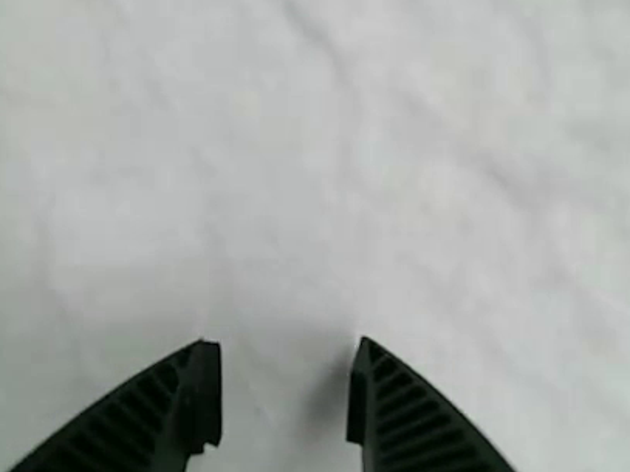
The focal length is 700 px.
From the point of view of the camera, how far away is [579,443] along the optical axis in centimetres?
12.9

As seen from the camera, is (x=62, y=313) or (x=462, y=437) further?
(x=62, y=313)

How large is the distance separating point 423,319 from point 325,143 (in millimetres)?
37

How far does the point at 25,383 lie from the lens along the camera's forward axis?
133mm

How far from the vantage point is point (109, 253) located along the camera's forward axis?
13.2cm

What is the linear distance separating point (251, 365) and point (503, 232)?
0.171 feet

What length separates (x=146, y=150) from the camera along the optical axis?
0.131 metres

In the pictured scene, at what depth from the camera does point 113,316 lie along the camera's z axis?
13.2 centimetres

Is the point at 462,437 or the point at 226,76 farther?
the point at 226,76

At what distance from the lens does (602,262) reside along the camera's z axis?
128 millimetres

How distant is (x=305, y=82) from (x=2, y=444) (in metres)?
0.092

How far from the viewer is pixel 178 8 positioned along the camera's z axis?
0.429ft

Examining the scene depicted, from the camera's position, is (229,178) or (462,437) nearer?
(462,437)

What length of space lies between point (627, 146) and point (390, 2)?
48 mm

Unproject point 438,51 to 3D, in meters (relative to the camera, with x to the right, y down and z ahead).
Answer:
(0.022, -0.033, 0.129)

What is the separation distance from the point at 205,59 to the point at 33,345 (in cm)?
6.5

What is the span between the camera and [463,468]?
0.095 metres

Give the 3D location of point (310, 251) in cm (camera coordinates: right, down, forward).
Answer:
(-0.1, 0.3, 13.0)

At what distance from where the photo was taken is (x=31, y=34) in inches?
5.20

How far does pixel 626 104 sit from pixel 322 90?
5.2 centimetres

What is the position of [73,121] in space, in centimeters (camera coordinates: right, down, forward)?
(-4.6, -2.2, 13.2)
